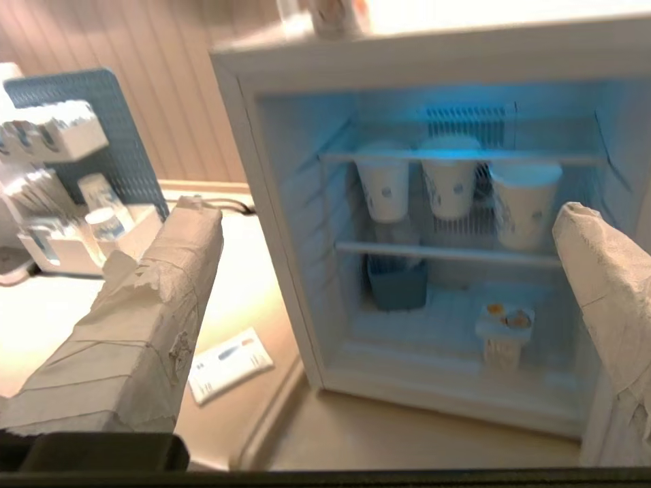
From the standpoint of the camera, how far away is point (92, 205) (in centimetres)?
96.3

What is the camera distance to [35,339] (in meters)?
0.85

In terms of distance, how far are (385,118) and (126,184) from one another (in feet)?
2.19

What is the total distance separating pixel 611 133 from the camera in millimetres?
386

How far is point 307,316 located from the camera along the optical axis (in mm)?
537

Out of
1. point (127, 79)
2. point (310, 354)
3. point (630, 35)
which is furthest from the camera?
point (127, 79)

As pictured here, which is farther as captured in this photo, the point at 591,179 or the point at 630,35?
the point at 591,179

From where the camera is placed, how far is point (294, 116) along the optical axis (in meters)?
0.45

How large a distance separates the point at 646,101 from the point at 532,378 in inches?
13.55

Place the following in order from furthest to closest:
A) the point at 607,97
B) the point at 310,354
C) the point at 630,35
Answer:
the point at 310,354 > the point at 607,97 > the point at 630,35

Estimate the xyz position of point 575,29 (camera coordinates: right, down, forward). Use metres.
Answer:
(0.158, -0.136, 0.271)

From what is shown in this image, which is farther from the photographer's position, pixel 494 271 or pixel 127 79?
pixel 127 79

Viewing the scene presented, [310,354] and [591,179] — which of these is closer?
[591,179]

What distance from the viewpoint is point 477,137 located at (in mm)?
544

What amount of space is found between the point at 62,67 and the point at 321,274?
1.09m

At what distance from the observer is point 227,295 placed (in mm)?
856

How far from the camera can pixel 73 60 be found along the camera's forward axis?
3.907 feet

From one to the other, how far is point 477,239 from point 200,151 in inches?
34.54

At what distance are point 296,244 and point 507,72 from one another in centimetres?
27.4

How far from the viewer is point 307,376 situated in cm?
64.4

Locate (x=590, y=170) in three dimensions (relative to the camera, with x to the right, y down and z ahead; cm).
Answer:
(28.0, -7.8, 45.0)

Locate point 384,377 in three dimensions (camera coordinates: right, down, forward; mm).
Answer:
(76, 172, 567)

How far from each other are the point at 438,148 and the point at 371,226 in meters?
0.14
